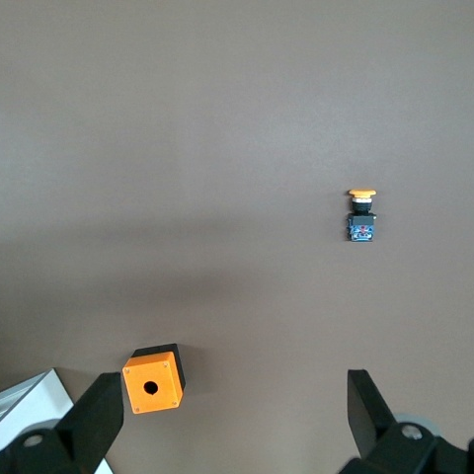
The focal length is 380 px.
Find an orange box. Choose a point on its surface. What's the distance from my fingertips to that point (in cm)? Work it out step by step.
Where the fingertips would meet: pixel (234, 377), depth ~ 16.4 cm
Orange box: pixel (153, 370), depth ~ 56.9 cm
Ahead = object depth - fingertip depth = 56.9 - 16.4 = 40.5 cm
Right of the fingertips ~ -14.8 cm
Down from the fingertips ~ 13.8 cm
Total distance = sqrt(ahead**2 + right**2 + down**2) = sqrt(40.5**2 + (-14.8)**2 + 13.8**2) = 45.3 cm
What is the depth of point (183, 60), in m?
0.554
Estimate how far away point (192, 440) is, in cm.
65.7
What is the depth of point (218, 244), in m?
0.600
